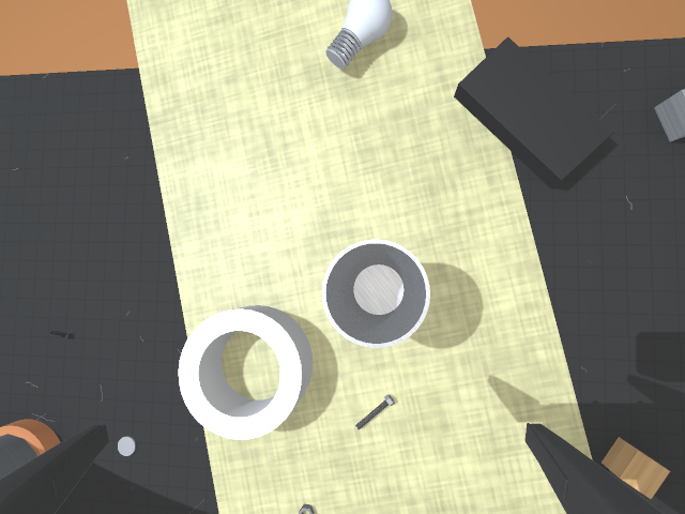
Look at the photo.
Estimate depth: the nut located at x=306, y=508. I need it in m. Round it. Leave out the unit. 0.36
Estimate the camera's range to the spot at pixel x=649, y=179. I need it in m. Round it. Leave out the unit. 0.35
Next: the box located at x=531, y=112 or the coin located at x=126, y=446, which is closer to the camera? box
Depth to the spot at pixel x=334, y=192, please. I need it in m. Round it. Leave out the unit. 0.38
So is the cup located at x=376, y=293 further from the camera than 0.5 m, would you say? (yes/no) No.
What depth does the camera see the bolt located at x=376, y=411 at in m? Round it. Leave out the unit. 0.36
